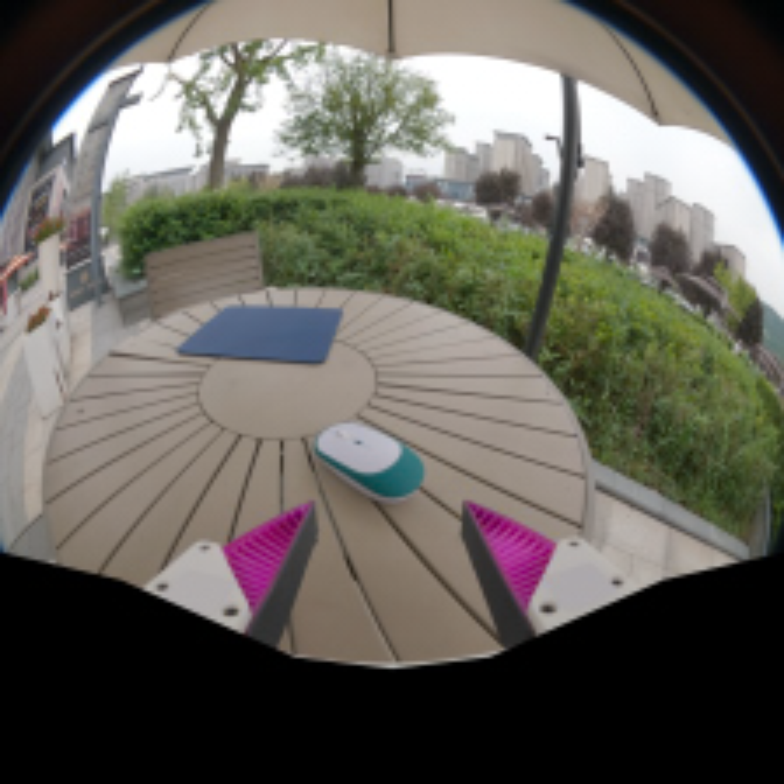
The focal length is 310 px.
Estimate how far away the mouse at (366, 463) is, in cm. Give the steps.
Actual span ≈ 5.1 cm
Edge pixels: (352, 486), (385, 436)
Apparent span = √((385 - 352)² + (486 - 436)²) = 60 px
Depth = focal length × actual span / apparent span = 310 × 5.1 / 60 = 26.4 cm
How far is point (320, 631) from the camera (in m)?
0.145
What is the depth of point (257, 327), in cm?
48.9
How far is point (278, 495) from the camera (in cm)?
23.3
